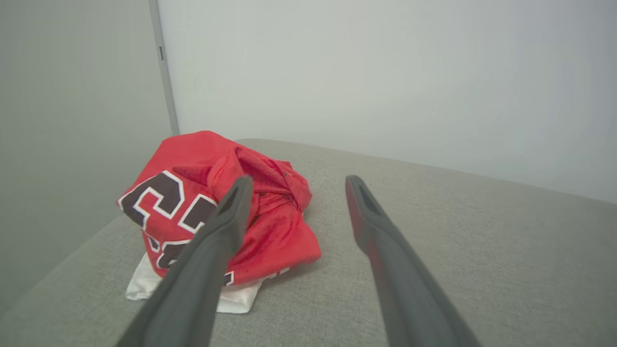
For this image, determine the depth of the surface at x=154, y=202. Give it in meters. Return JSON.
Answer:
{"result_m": 0.184}
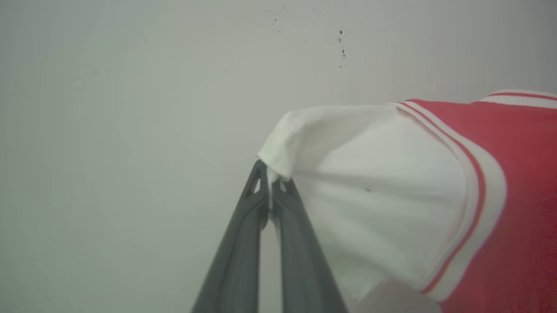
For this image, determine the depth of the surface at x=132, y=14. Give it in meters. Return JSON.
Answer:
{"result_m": 0.332}
